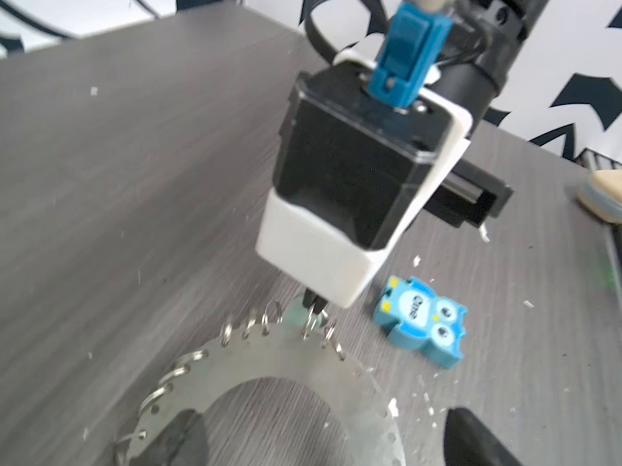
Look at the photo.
- If I slice the image with a vertical cut through the gripper, which piece, right or left, would contain the blue owl-shaped block at (x=418, y=317)?
- right
- Because of the blue owl-shaped block at (x=418, y=317), which side of the frame is the risky lane, right or left?
- right
